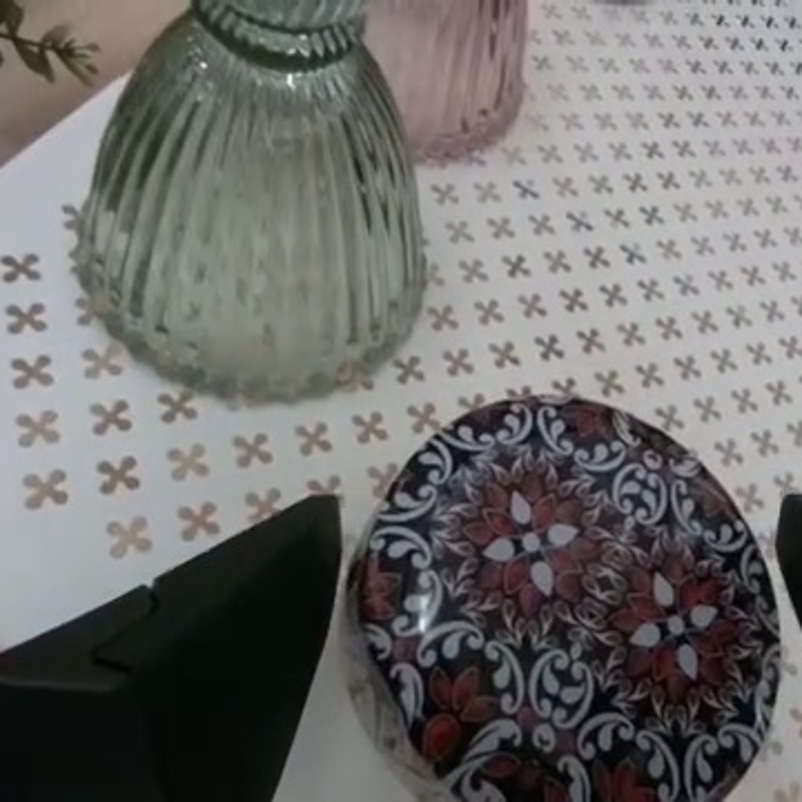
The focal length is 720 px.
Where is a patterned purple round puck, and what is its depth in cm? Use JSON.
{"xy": [560, 591], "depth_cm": 9.4}
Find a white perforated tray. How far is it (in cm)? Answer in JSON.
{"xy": [787, 246], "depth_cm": 20.6}
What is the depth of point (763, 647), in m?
0.100
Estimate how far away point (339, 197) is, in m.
0.124
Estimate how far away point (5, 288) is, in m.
0.131
